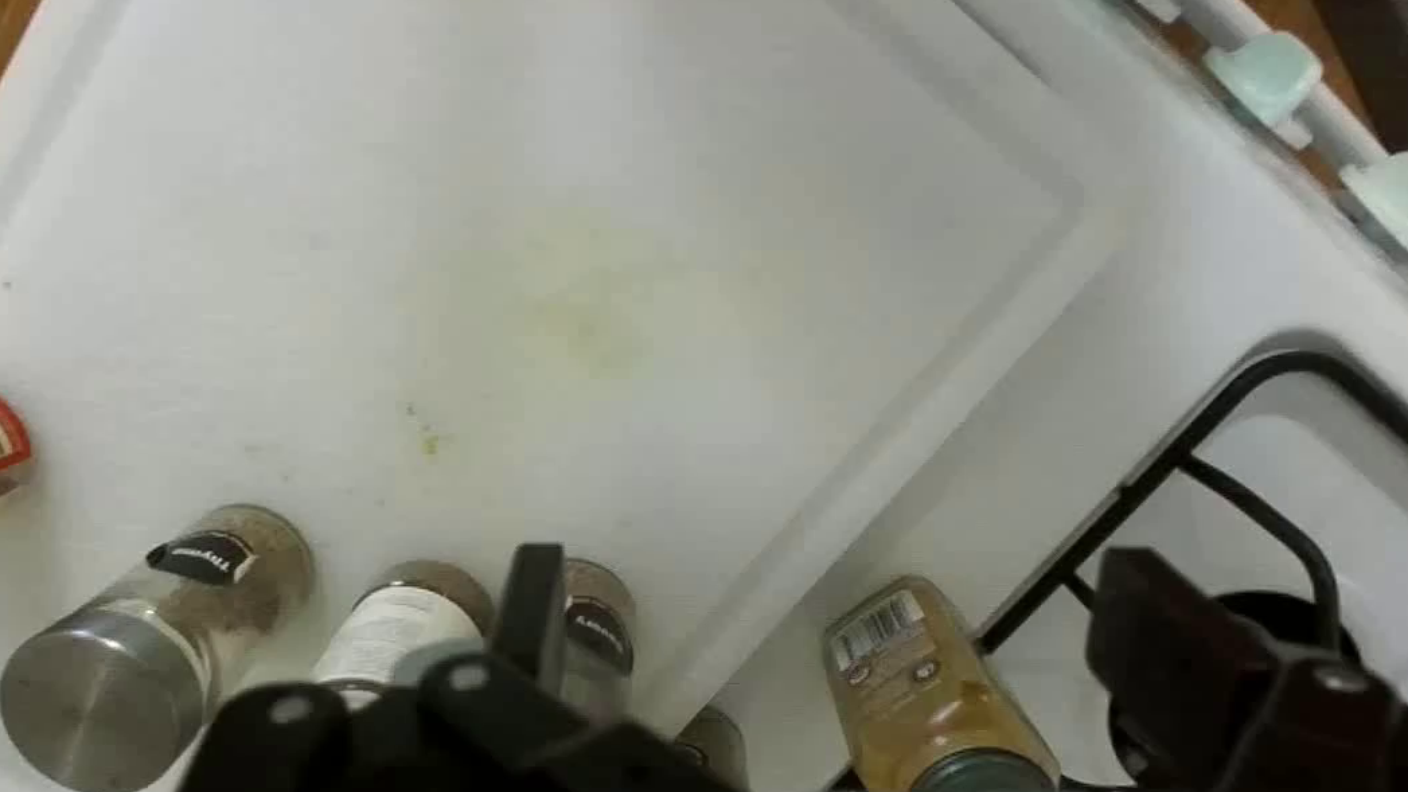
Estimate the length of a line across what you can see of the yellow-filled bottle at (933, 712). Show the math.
True span ≈ 5.1 cm
Endpoints: (852, 768), (993, 672)
Span in the image = √((993 − 852)² + (768 − 672)²) = 171 px
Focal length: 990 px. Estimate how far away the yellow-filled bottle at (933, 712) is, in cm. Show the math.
Depth = focal length × true span / span in the image = 990 × 5.1 / 171 = 29.5 cm
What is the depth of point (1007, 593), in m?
0.36
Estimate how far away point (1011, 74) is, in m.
0.27
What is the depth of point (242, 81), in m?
0.28
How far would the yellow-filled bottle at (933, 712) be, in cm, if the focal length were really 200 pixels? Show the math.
Depth = focal length × true span / span in the image = 200 × 5.1 / 171 = 6.0 cm
